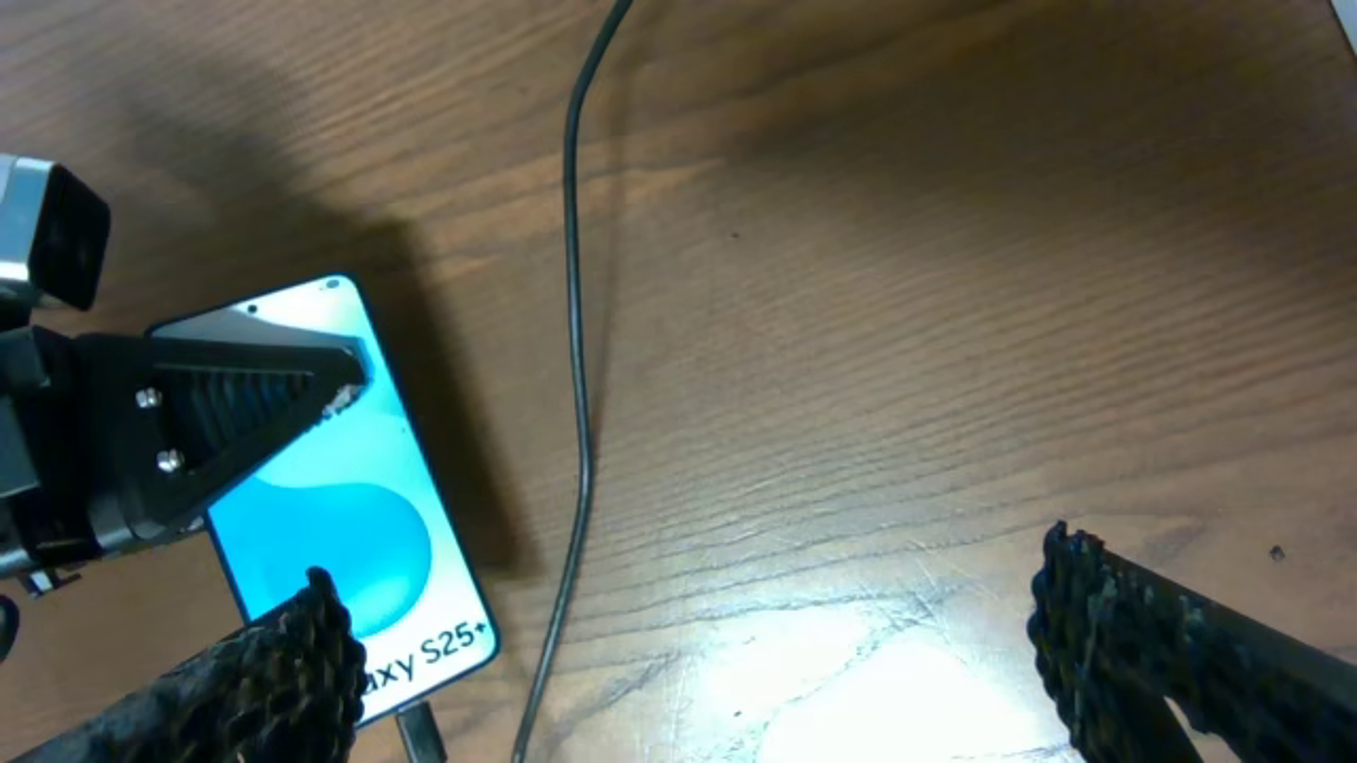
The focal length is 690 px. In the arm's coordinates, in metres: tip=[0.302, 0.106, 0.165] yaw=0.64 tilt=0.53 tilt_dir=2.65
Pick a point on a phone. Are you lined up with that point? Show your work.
Phone: at (336, 509)
Going straight down, the gripper lands at: (782, 489)
Gap right in the picture ≈ -0.153 m
Gap up in the picture ≈ -0.007 m
Picture right, in the arm's axes = (cos(yaw), sin(yaw)) = (cos(0.64), sin(0.64)) = (0.802, 0.597)
Picture up, in the arm's axes = (-sin(yaw), cos(yaw)) = (-0.597, 0.802)
Move = gap right × picture right + gap up × picture up = -0.153 × (0.802, 0.597) + (-0.007) × (-0.597, 0.802) = (-0.119, -0.097) m
Target = tip + move = (0.302, 0.106) + (-0.119, -0.097) = (0.183, 0.009) m
Distance to move = √((-0.119)² + (-0.097)²) = 0.154 m
Lined up (within 0.02 m)? 0.154 ≥ 0.02, so no
